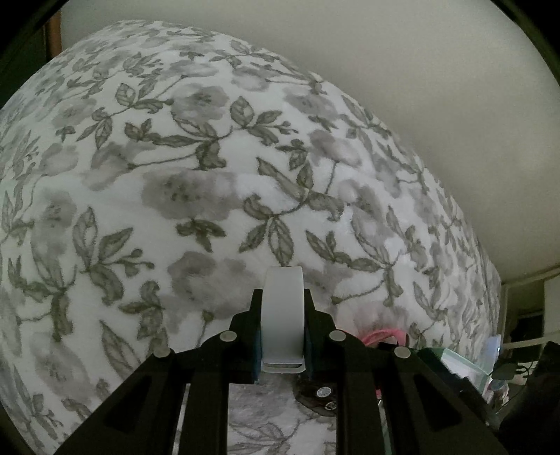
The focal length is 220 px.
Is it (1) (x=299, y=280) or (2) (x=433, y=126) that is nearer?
(1) (x=299, y=280)

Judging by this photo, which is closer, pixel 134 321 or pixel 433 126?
pixel 134 321

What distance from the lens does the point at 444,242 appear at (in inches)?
9.86

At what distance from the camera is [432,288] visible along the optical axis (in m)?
0.21

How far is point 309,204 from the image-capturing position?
180mm

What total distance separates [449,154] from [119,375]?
0.52 metres

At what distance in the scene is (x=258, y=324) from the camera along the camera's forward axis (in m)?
0.09

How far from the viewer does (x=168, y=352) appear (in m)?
0.06

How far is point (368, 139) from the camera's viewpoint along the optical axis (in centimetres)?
24.7

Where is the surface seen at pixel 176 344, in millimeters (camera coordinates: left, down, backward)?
(69, 70, -121)

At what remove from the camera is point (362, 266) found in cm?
18.5

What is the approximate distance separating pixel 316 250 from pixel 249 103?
0.17 m

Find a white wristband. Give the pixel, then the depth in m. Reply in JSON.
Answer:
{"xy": [282, 314], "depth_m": 0.091}

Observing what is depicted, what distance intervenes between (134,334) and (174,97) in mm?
225

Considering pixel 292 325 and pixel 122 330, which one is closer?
pixel 292 325

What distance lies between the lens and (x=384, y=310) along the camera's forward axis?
0.18 meters

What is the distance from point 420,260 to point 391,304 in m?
0.07

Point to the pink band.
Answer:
(383, 336)

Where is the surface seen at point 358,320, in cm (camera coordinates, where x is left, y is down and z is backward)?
(-6.9, 7.0, -17.0)
